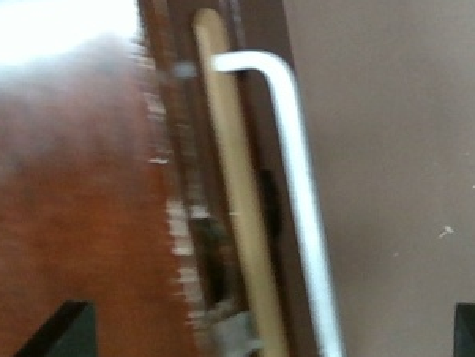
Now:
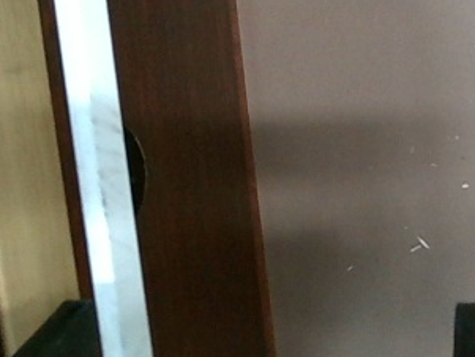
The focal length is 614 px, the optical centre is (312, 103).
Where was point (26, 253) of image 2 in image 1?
[256, 258]
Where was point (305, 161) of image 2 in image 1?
[356, 180]
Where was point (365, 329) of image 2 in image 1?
[409, 297]
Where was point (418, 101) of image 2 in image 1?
[438, 130]
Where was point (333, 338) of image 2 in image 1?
[385, 307]
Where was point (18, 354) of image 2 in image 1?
on the gripper
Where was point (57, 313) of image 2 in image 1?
on the gripper
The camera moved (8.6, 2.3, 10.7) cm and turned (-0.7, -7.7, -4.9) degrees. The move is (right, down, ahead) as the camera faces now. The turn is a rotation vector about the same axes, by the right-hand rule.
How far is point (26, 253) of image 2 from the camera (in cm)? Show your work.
Match in image 1: (256, 258)
Lens distortion: small
With the camera's turn undone = (256, 258) rotated by (0.7, 7.7, 4.9) degrees = (326, 248)
Shift in x = 326 - 26 = 300 px
Pixels from centre = 326 - 312 = 14 px
Depth = (focal length * move right - pixels from centre * move ahead) / shift = (614 * 8.6 - 14 * 10.7) / 300 = (5280.4 - 149.8) / 300 = 5130.6 / 300 = 17.1 cm
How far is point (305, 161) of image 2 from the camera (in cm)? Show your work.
Match in image 1: (356, 180)
Lens distortion: small
With the camera's turn undone = (356, 180) rotated by (0.7, 7.7, 4.9) degrees = (433, 181)
Shift in x = 433 - 305 = 128 px
Pixels from centre = 433 - 312 = 121 px
Depth = (focal length * move right - pixels from centre * move ahead) / shift = (614 * 8.6 - 121 * 10.7) / 128 = (5280.4 - 1294.7) / 128 = 3985.7 / 128 = 31.1 cm
